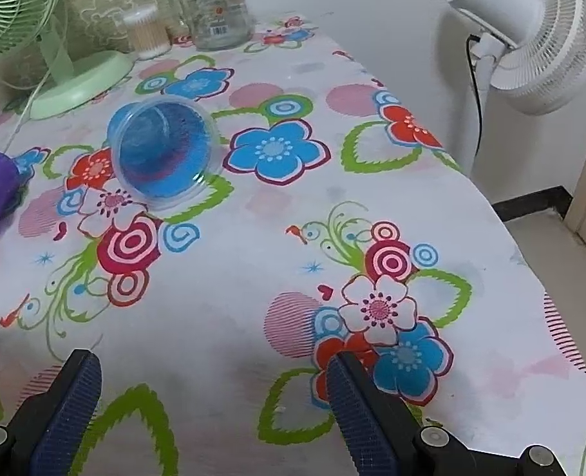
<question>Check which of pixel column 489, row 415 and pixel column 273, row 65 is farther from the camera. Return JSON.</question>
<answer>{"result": "pixel column 273, row 65"}</answer>
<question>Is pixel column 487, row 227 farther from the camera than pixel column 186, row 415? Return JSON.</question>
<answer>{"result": true}</answer>
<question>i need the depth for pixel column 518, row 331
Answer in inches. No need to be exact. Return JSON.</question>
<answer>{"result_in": 7}</answer>
